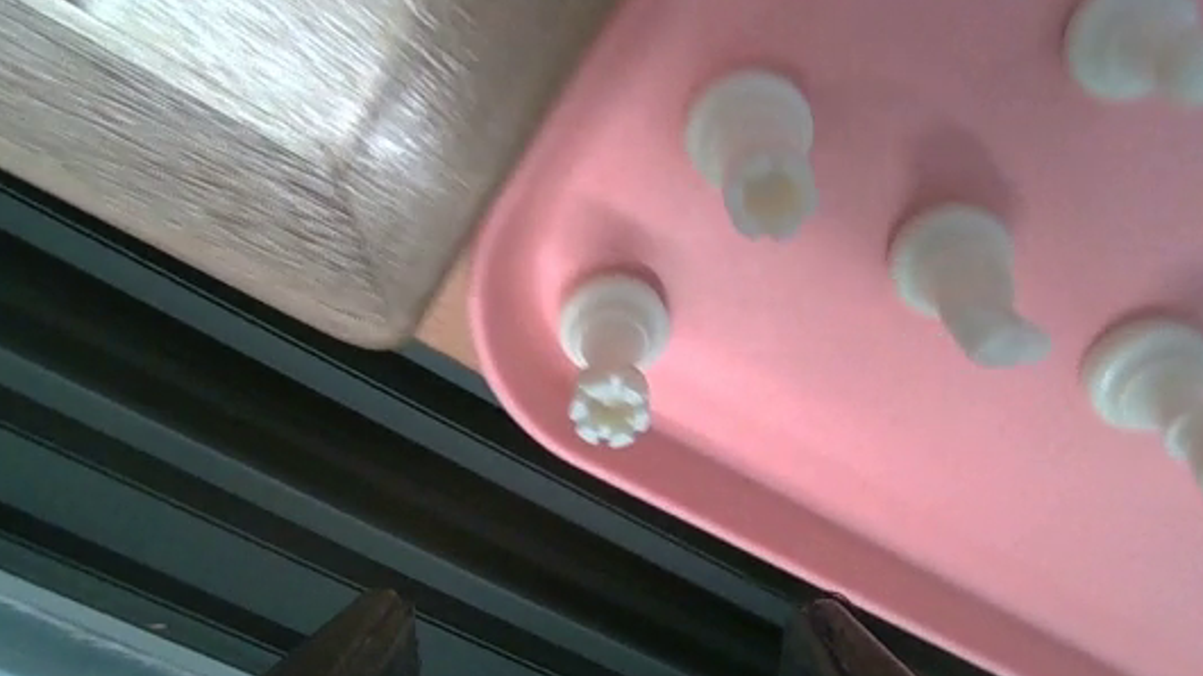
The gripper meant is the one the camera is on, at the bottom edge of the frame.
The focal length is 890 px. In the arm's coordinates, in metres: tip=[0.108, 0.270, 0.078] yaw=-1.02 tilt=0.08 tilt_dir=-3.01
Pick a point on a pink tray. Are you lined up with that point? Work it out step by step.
Pink tray: at (831, 436)
Spot straight below the gripper: (617, 450)
Offset right in the image ~ 0.038 m
Offset up in the image ~ -0.017 m
Image right, in the arm's axes = (cos(yaw), sin(yaw)) = (cos(-1.02), sin(-1.02)) = (0.523, -0.852)
Image up, in the arm's axes = (-sin(yaw), cos(yaw)) = (0.852, 0.523)
Move = offset right * image right + offset up * image up = 0.038 * (0.523, -0.852) + (-0.017) * (0.852, 0.523) = (0.005, -0.041) m
Target = tip + move = (0.108, 0.270) + (0.005, -0.041) = (0.113, 0.229) m
Distance to move = sqrt(0.005**2 + (-0.041)**2) = 0.041 m
Lined up (within 0.02 m)? 0.041 >= 0.02, so no
